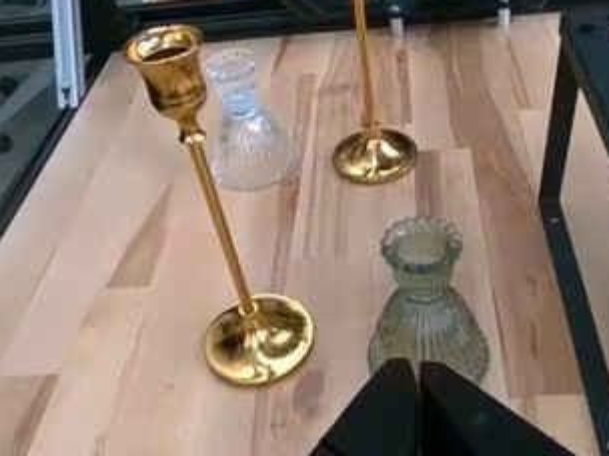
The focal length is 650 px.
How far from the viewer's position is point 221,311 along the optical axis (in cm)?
42.4

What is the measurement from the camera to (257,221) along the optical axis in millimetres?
483

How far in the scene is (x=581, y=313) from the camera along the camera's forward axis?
0.37m

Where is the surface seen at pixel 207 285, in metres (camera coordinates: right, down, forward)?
(-0.064, 0.039, 0.443)

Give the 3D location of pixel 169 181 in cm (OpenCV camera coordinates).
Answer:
(-10.7, -3.7, 54.0)

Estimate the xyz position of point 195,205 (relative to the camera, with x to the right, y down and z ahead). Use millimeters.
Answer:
(-82, -17, 510)

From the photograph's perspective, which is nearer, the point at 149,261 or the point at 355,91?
the point at 149,261

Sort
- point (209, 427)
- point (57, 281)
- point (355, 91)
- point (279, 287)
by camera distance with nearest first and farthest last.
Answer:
point (209, 427)
point (279, 287)
point (57, 281)
point (355, 91)

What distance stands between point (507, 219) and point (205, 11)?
45.6 cm

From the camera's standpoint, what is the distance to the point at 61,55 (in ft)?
2.21

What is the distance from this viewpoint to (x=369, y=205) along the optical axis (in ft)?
1.56

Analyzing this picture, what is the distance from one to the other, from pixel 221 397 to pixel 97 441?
0.07 meters

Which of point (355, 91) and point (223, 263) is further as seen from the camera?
point (355, 91)

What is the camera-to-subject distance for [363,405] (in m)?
0.08

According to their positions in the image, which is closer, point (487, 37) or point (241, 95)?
point (241, 95)

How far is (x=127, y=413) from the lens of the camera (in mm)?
375

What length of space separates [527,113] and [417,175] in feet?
0.38

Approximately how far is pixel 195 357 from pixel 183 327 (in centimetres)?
2.8

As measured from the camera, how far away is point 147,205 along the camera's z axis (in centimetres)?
52.0

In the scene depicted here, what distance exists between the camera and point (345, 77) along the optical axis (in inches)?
24.16

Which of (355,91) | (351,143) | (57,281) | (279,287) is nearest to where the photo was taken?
(279,287)

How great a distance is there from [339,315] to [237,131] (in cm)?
17.8

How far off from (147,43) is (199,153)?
0.169ft
